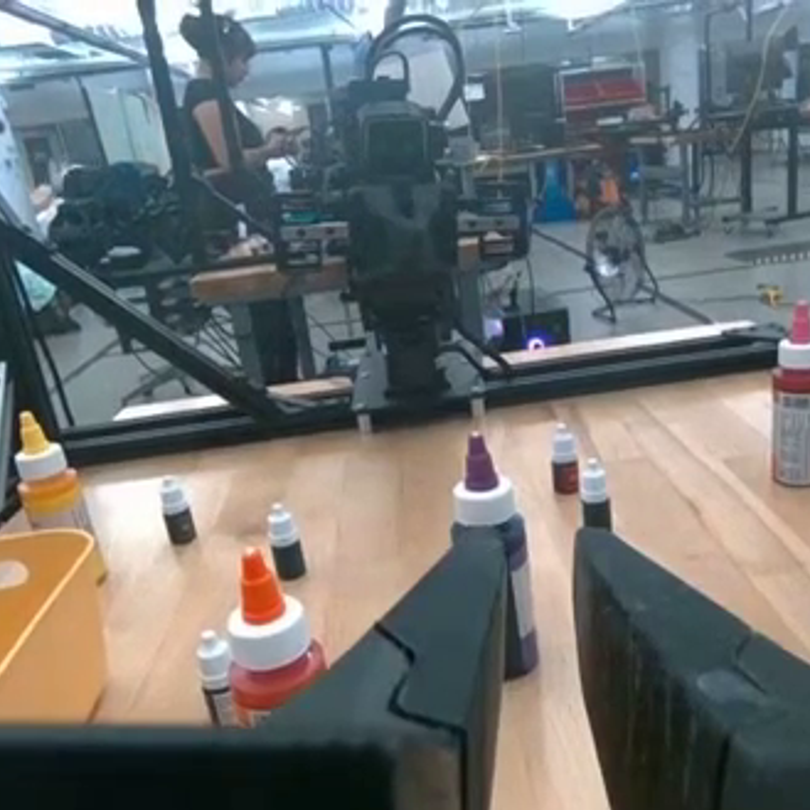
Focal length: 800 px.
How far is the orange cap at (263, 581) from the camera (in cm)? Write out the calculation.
Real size ≈ 2.4 cm
Edges: (263, 555), (263, 624)
Size in pixels = 624 − 555 = 69 px
Depth = focal length × real size / size in pixels = 800 × 2.4 / 69 = 27.8 cm
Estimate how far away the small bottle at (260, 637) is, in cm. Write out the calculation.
Real size ≈ 2.8 cm
Edges: (230, 637), (311, 637)
Size in pixels = 311 − 230 = 81 px
Depth = focal length × real size / size in pixels = 800 × 2.8 / 81 = 27.7 cm
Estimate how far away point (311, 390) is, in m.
0.866
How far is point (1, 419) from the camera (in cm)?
69.9
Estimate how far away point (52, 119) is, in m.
3.038
